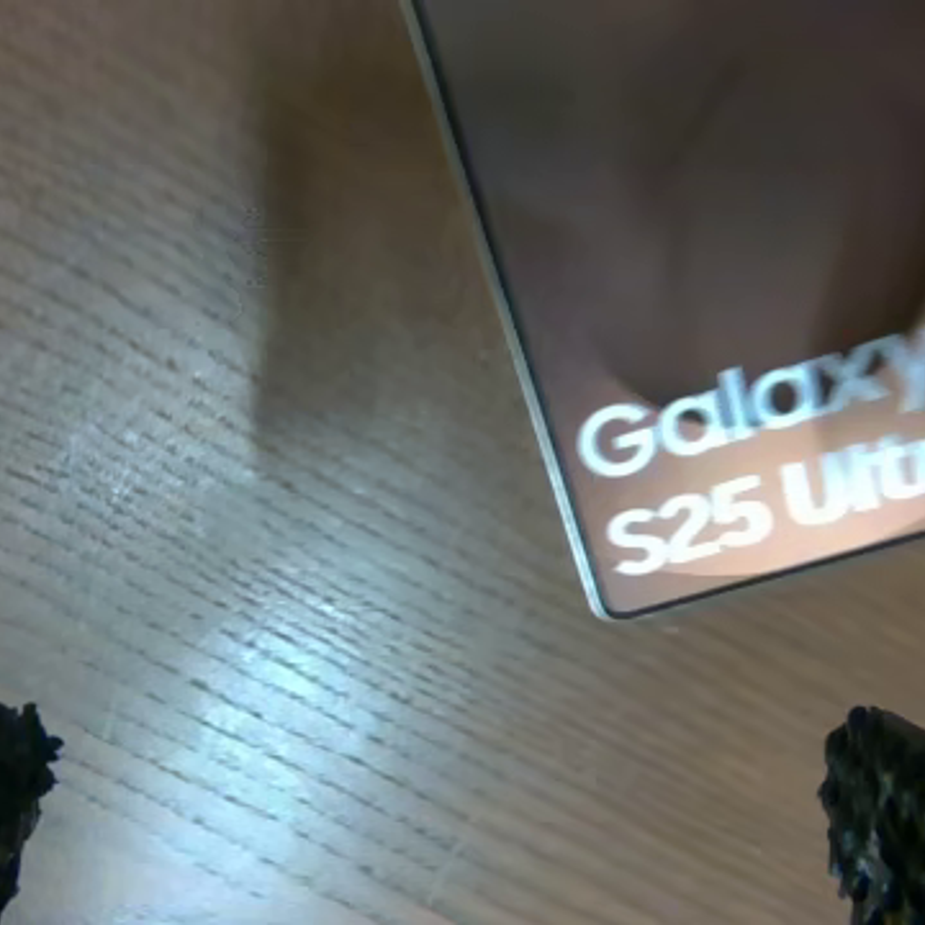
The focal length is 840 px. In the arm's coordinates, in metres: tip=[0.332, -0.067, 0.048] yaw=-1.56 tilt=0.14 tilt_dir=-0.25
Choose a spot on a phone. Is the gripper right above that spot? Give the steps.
Phone: pixel (748, 165)
Spot straight below the gripper: (421, 548)
Error right in the picture ≈ 0.047 m
Error up in the picture ≈ 0.065 m
Picture right, in the arm's axes = (cos(yaw), sin(yaw)) = (cos(-1.56), sin(-1.56)) = (0.011, -1.000)
Picture up, in the arm's axes = (-sin(yaw), cos(yaw)) = (1.000, 0.011)
Move = error right × picture right + error up × picture up = 0.047 × (0.011, -1.000) + 0.065 × (1.000, 0.011) = (0.066, -0.046) m
Target = tip + move = (0.332, -0.067) + (0.066, -0.046) = (0.398, -0.113) m
Distance to move = √(0.066² + (-0.046)²) = 0.080 m
Lined up (within 0.02 m)? 0.080 ≥ 0.02, so no
